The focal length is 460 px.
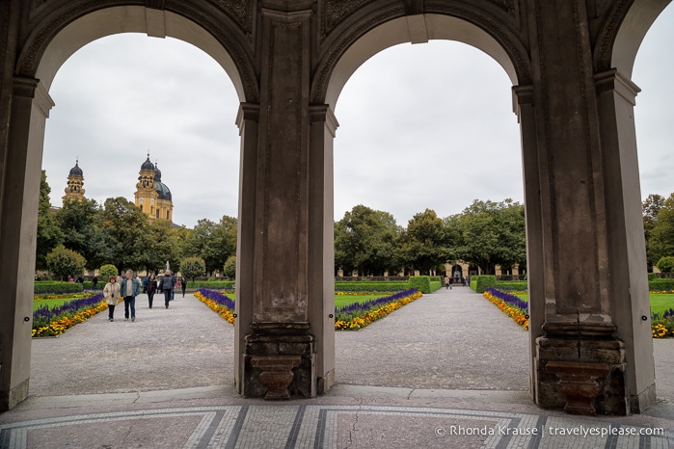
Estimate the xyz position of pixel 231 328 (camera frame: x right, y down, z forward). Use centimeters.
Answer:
(-332, 328, 1446)

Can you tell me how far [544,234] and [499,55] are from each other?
2726mm

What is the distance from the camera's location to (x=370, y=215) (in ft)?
212

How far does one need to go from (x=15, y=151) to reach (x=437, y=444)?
614cm

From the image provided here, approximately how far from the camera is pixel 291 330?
19.9 feet

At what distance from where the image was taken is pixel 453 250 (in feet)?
210

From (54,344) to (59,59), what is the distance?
752 cm

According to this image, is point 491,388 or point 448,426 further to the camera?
point 491,388

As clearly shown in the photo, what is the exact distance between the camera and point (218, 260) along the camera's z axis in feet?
228

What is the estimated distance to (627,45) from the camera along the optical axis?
19.4ft

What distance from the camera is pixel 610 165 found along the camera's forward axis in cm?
558

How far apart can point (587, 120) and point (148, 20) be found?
6.21m

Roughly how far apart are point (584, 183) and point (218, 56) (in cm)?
546

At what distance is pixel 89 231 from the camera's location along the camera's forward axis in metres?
50.9

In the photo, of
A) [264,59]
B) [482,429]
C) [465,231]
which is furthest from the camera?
[465,231]

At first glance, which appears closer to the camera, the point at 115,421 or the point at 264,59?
the point at 115,421

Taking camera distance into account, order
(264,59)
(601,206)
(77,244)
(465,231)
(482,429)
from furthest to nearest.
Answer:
(465,231), (77,244), (264,59), (601,206), (482,429)

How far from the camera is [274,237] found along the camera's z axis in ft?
20.5

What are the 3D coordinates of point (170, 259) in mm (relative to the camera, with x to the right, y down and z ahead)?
(-22840, 4819, 62625)

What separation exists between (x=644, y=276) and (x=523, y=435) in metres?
2.80

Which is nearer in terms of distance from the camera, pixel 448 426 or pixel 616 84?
pixel 448 426

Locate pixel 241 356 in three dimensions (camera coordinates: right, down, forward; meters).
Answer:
(-1.28, 1.77, 6.12)

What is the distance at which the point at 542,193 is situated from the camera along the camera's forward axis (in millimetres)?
5742
